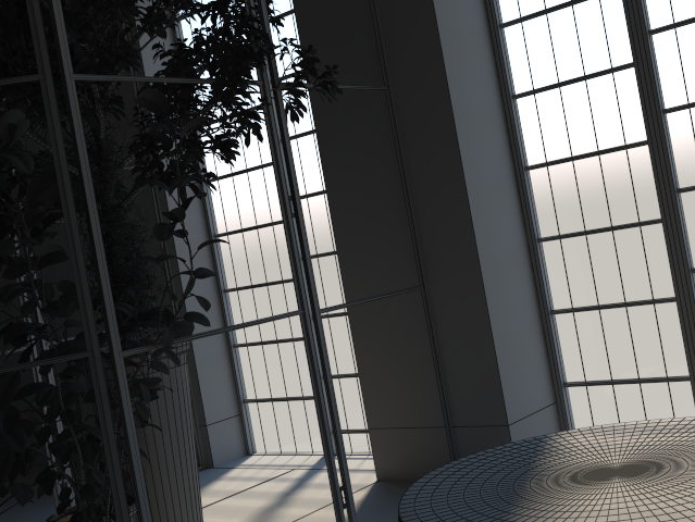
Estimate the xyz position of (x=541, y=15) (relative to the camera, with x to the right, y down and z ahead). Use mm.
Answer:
(1088, -1379, 5372)

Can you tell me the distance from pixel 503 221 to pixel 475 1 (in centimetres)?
127

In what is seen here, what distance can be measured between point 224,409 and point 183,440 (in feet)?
7.59

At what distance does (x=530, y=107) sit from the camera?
5488 mm

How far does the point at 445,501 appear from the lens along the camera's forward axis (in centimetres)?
370

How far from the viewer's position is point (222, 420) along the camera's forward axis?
7.22 meters

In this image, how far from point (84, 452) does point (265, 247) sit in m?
2.71

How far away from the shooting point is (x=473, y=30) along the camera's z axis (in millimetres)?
5421

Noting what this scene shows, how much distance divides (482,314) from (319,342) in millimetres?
996

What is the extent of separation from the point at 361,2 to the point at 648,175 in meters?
1.87

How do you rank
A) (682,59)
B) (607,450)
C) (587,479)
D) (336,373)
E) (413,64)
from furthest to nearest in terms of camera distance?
(336,373) → (413,64) → (682,59) → (607,450) → (587,479)

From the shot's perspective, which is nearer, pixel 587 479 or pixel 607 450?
pixel 587 479

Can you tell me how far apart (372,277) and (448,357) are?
0.67 metres

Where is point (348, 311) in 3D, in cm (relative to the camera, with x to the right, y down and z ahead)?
(1, 30, 580)

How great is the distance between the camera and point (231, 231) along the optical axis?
7222 millimetres

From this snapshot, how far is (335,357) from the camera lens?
6694 mm

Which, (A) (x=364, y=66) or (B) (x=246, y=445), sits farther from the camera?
(B) (x=246, y=445)

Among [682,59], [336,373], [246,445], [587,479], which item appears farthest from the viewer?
[246,445]

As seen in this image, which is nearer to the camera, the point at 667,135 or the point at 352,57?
the point at 667,135

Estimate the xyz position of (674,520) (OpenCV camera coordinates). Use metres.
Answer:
(1.02, 0.81, 3.01)

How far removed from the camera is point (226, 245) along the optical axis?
7271 millimetres

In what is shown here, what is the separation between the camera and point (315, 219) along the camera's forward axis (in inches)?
262

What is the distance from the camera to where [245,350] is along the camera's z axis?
728cm
